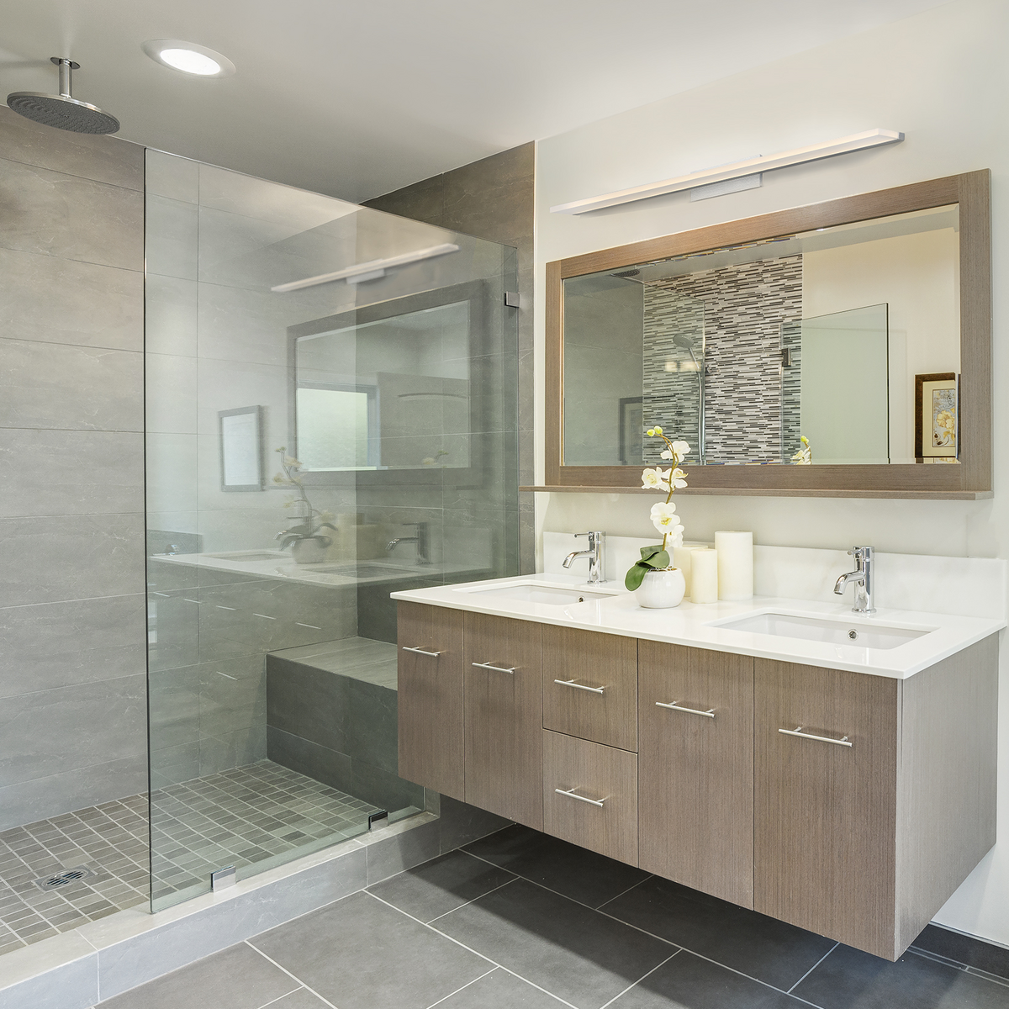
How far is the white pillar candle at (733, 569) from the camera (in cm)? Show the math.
Edge pixels: (733, 531), (733, 600)
True size ~ 18.6 cm
Size in pixels = 600 - 531 = 69 px
Focal length ~ 800 px
Depth = focal length * true size / size in pixels = 800 * 18.6 / 69 = 215.7 cm
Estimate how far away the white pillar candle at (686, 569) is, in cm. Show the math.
Edge pixels: (704, 544), (685, 595)
True size ~ 15.2 cm
Size in pixels = sqrt((704 - 685)**2 + (595 - 544)**2) = 54 px
Depth = focal length * true size / size in pixels = 800 * 15.2 / 54 = 225.2 cm
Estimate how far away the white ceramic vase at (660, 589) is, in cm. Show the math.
Edge pixels: (635, 590), (684, 590)
True size ~ 12.7 cm
Size in pixels = 684 - 635 = 49 px
Depth = focal length * true size / size in pixels = 800 * 12.7 / 49 = 207.3 cm
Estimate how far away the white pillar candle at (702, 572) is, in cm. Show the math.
Edge pixels: (704, 548), (704, 602)
True size ~ 14.4 cm
Size in pixels = 602 - 548 = 54 px
Depth = focal length * true size / size in pixels = 800 * 14.4 / 54 = 213.3 cm
